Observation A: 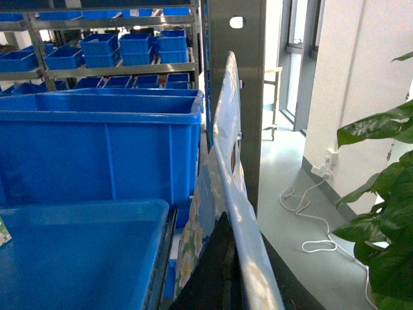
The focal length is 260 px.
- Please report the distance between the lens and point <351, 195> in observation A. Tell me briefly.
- About 41.3 inches from the camera.
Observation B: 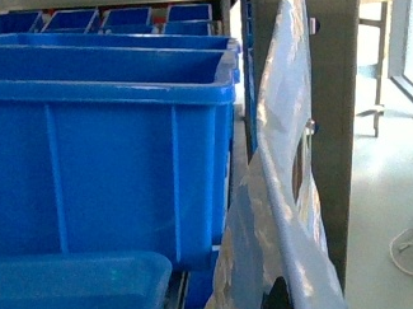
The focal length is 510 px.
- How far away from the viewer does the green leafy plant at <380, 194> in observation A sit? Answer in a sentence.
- It's 37.8 inches away.
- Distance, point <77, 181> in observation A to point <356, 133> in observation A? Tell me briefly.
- About 35.1 inches, straight-line.
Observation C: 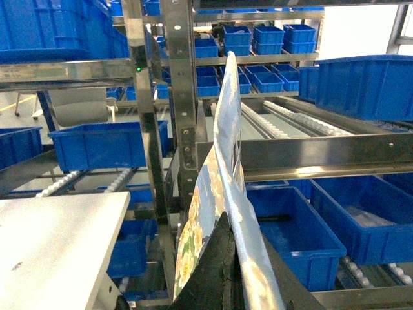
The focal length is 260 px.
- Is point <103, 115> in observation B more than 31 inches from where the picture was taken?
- No
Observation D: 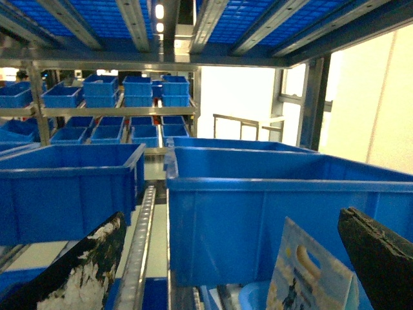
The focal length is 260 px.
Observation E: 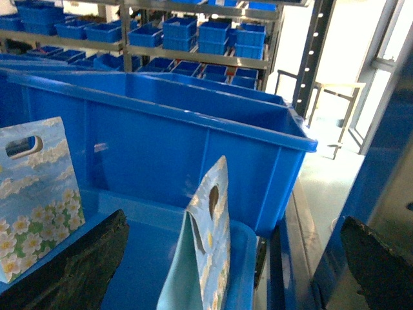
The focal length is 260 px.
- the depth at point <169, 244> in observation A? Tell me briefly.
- Looks like 14.9 inches.
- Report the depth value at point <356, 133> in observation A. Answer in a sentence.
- The camera is 36.2 inches from point <356, 133> in observation A.
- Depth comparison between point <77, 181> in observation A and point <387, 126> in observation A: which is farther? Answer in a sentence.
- Point <387, 126> in observation A lies farther out.
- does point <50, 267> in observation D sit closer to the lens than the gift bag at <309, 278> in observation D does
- Yes
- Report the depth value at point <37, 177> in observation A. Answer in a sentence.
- That's 17.0 inches.
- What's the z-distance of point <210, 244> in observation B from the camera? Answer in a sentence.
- I'd estimate 18.0 inches.
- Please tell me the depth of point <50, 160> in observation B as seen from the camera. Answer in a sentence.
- I'd say 17.0 inches.
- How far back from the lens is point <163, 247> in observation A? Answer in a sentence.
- The depth is 14.2 inches.
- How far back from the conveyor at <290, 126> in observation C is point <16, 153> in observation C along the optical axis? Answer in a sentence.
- Point <16, 153> in observation C is 7.9 inches farther back.
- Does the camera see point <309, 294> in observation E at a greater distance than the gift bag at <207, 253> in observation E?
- Yes
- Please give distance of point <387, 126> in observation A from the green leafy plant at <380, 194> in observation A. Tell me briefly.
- Just about 10.3 inches.
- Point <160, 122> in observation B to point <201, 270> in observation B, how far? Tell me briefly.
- approx 5.6 inches
